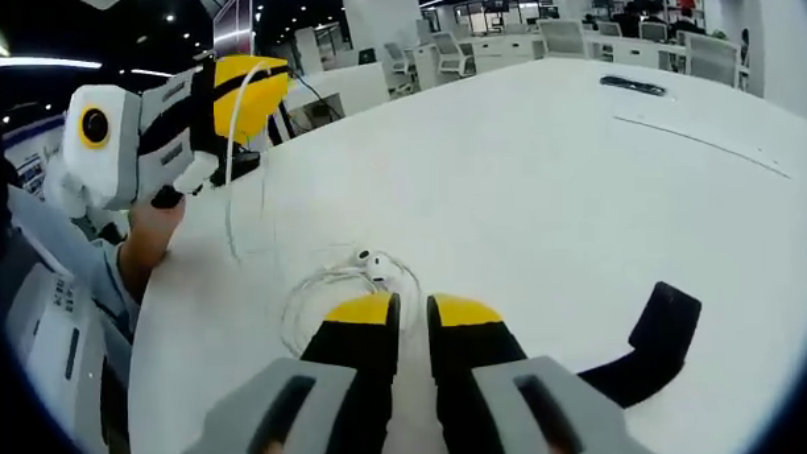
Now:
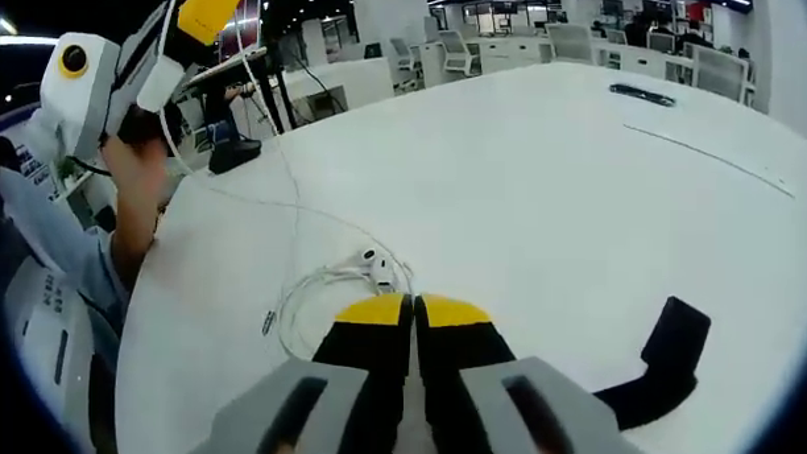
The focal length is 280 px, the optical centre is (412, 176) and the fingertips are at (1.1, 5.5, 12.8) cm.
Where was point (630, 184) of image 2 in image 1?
[619, 175]
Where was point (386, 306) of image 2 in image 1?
[375, 305]
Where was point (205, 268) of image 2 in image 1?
[213, 275]
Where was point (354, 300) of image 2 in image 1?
[344, 298]
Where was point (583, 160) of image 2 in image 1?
[572, 154]
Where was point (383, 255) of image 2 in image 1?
[376, 254]
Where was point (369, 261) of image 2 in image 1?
[365, 261]
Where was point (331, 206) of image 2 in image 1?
[331, 211]
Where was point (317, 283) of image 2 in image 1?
[317, 283]
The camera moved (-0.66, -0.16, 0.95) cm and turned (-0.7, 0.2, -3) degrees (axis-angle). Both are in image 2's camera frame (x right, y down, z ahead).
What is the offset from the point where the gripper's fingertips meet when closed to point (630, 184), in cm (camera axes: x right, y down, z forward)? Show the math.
Same point in image 1: (619, 175)
Lens distortion: too large to triangulate
Depth by eye ≈ 18.6 cm
Right of the camera ≈ 18.7 cm
Down from the camera ≈ 0.7 cm
Offset = (right, down, depth) - fingertips = (18.7, 0.7, 18.6) - (1.1, 5.5, 12.8) = (17.6, -4.8, 5.8) cm
Between the fingers? no
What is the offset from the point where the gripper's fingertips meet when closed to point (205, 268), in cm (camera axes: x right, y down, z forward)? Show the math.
Same point in image 1: (213, 275)
Lens distortion: too large to triangulate
Depth by eye ≈ 17.2 cm
Right of the camera ≈ -17.0 cm
Down from the camera ≈ 7.5 cm
Offset = (right, down, depth) - fingertips = (-17.0, 7.5, 17.2) - (1.1, 5.5, 12.8) = (-18.1, 2.0, 4.4) cm
Between the fingers? no
